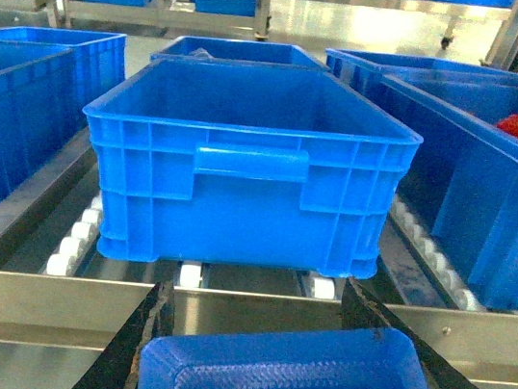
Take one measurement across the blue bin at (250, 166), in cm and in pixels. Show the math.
Real size ≈ 28.6 cm
Endpoints: (97, 154), (400, 178)
Size in pixels = √((400 − 97)² + (178 − 154)²) = 304 px
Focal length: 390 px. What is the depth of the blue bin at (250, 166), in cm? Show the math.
Depth = focal length × real size ÷ size in pixels = 390 × 28.6 ÷ 304 = 36.7 cm
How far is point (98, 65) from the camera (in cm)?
91.5
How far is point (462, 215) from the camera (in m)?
0.45
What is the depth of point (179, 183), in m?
0.37
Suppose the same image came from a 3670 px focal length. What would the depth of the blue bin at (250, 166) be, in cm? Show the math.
Depth = focal length × real size ÷ size in pixels = 3670 × 28.6 ÷ 304 = 345.3 cm
